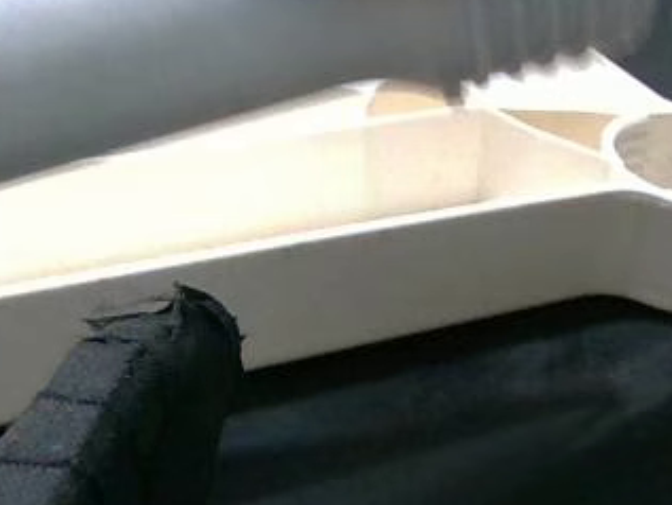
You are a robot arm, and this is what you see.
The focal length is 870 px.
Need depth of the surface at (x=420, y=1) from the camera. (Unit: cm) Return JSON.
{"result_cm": 12.1}

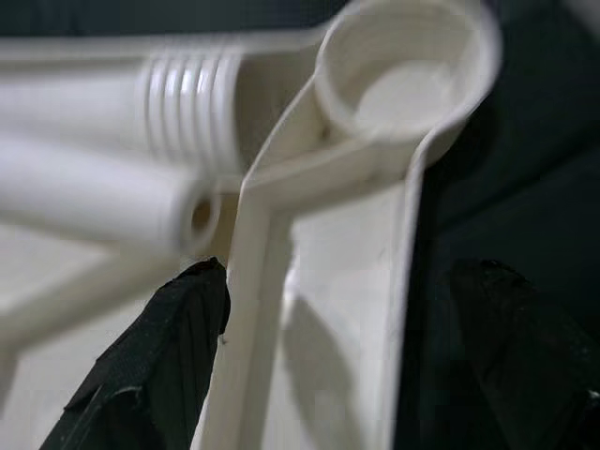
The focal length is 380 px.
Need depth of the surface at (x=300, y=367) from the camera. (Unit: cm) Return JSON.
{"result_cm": 13.3}

